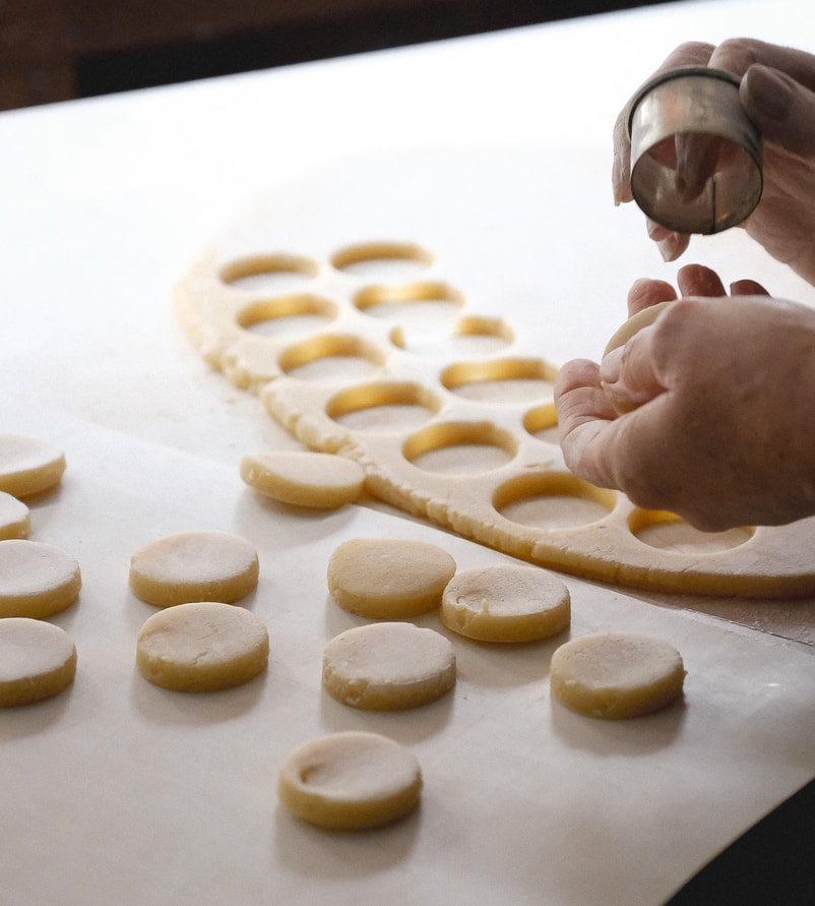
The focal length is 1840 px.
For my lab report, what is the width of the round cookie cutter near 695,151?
4.8 centimeters

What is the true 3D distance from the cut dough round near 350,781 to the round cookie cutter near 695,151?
26.3 centimeters

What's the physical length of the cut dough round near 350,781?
4.8 centimeters

